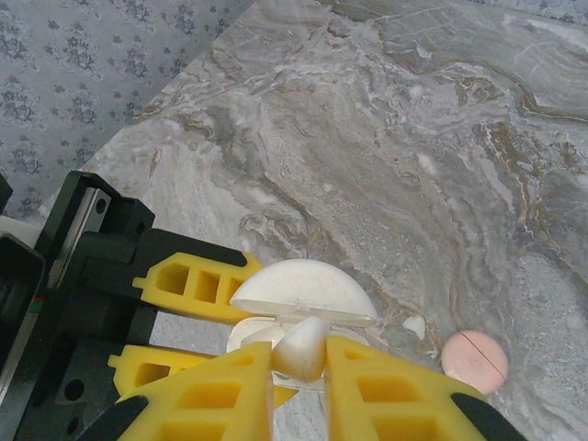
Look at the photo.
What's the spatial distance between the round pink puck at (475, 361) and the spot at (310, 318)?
About 24.7 centimeters.
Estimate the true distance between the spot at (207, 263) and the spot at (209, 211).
About 33.1 centimeters.
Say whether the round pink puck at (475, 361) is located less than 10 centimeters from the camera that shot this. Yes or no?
No.
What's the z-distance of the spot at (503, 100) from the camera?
About 41.2 centimeters.
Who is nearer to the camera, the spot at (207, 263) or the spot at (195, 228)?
The spot at (207, 263).
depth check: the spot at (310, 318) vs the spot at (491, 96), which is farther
The spot at (491, 96).
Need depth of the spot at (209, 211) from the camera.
About 45.2 centimeters.
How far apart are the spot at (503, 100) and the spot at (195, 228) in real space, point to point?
About 39.7 centimeters.
